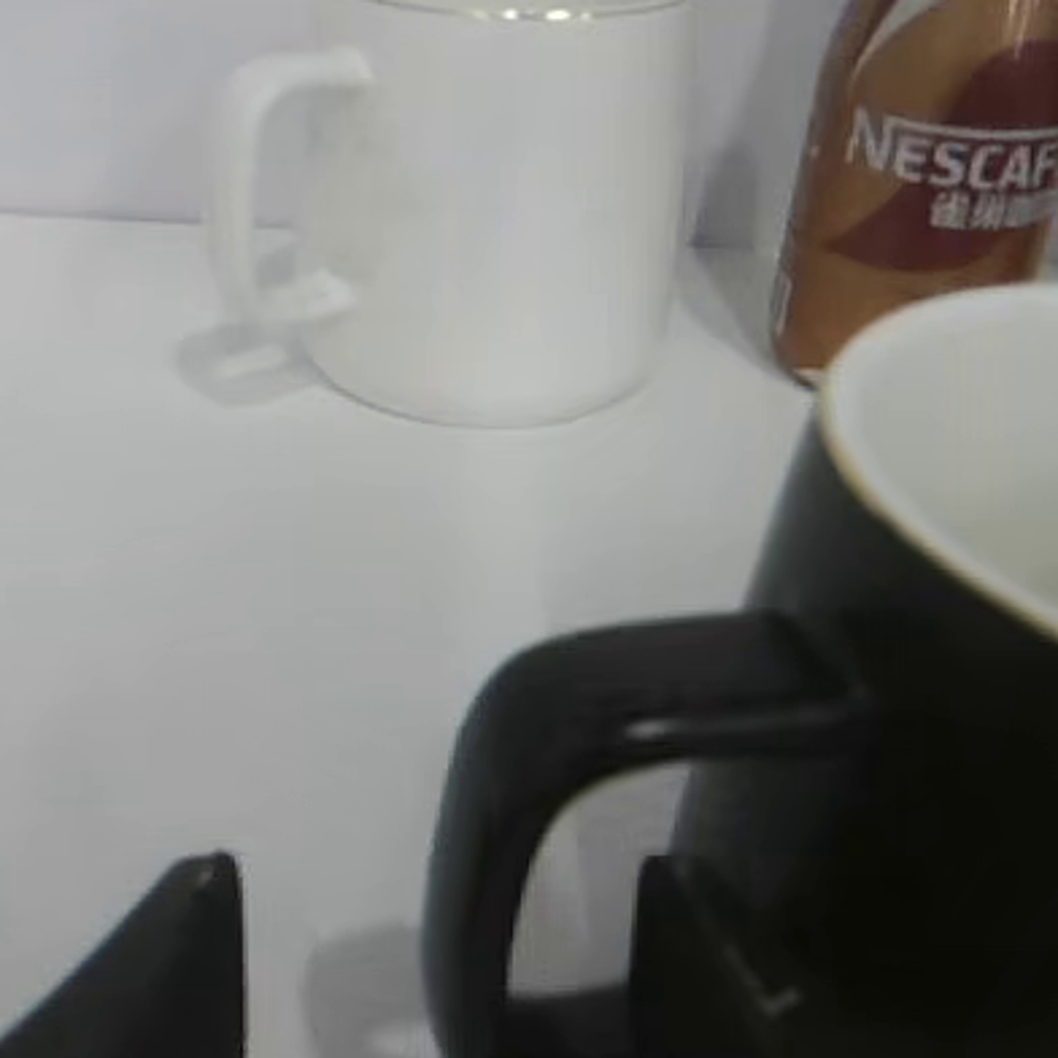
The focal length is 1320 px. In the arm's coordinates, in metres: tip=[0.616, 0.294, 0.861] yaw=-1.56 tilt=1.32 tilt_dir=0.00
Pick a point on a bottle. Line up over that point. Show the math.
Bottle: pixel (954, 93)
Going straight down, the gripper lands at: (429, 945)
Offset right in the picture ≈ 0.105 m
Offset up in the picture ≈ 0.203 m
Picture right, in the arm's axes = (cos(yaw), sin(yaw)) = (cos(-1.56), sin(-1.56)) = (0.011, -1.000)
Picture up, in the arm's axes = (-sin(yaw), cos(yaw)) = (1.000, 0.011)
Move = offset right × picture right + offset up × picture up = 0.105 × (0.011, -1.000) + 0.203 × (1.000, 0.011) = (0.204, -0.103) m
Goal = tip + move = (0.616, 0.294) + (0.204, -0.103) = (0.820, 0.191) m
Length of the move = √(0.204² + (-0.103)²) = 0.229 m
Lined up already (within 0.02 m)? 0.229 ≥ 0.02, so no
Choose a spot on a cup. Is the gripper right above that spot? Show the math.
Cup: pixel (497, 141)
Going straight down, the gripper lands at: (429, 945)
Offset right in the picture ≈ 0.012 m
Offset up in the picture ≈ 0.187 m
Picture right, in the arm's axes = (cos(yaw), sin(yaw)) = (cos(-1.56), sin(-1.56)) = (0.011, -1.000)
Picture up, in the arm's axes = (-sin(yaw), cos(yaw)) = (1.000, 0.011)
Move = offset right × picture right + offset up × picture up = 0.012 × (0.011, -1.000) + 0.187 × (1.000, 0.011) = (0.187, -0.010) m
Goal = tip + move = (0.616, 0.294) + (0.187, -0.010) = (0.803, 0.284) m
Length of the move = √(0.187² + (-0.010)²) = 0.187 m
Lined up (within 0.02 m)? 0.187 ≥ 0.02, so no
